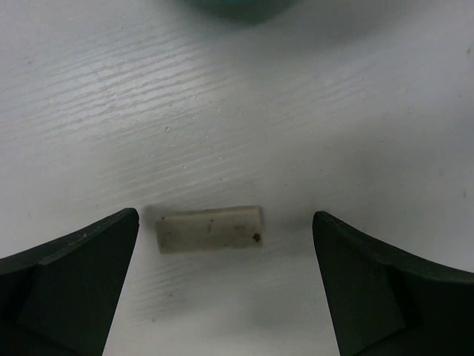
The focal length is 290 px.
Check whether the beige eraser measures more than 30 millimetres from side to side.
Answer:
No.
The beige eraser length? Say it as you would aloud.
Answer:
Fifty-four millimetres.
